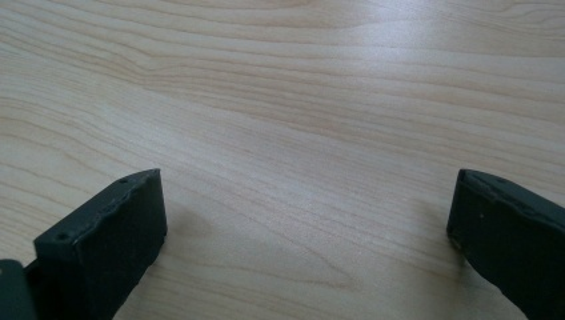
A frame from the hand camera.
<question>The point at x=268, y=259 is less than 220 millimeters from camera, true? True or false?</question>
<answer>true</answer>
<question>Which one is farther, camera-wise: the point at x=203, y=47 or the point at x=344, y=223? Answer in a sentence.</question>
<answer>I'd go with the point at x=203, y=47.</answer>
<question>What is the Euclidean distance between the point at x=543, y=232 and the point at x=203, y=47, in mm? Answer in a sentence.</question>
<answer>It comes to 138 millimeters.</answer>
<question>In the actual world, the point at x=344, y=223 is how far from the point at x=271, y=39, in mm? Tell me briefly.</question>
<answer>94 millimeters</answer>
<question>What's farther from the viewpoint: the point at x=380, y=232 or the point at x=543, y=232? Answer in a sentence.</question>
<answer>The point at x=380, y=232 is the more distant one.</answer>
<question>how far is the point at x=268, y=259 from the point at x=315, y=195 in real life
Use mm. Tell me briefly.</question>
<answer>27 millimeters or so.</answer>
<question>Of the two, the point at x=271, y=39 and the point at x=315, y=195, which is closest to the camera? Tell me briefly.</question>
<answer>the point at x=315, y=195</answer>
